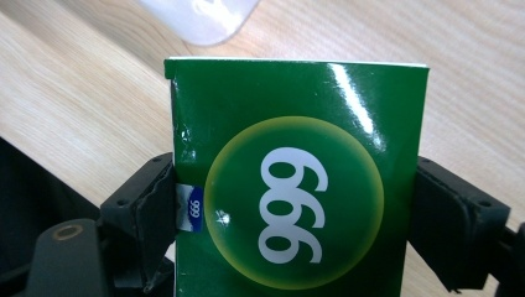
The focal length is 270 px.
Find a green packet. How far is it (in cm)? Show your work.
Pixel: (296, 133)
Edge pixels: (176, 177), (414, 177)
Span in the image = 414 − 176 = 238 px
Physical span ≈ 7.4 cm
Distance = focal length × physical span ÷ span in the image = 270 × 7.4 ÷ 238 = 8.4 cm
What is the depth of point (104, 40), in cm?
18.2
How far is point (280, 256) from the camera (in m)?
0.09
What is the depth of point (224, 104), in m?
0.08
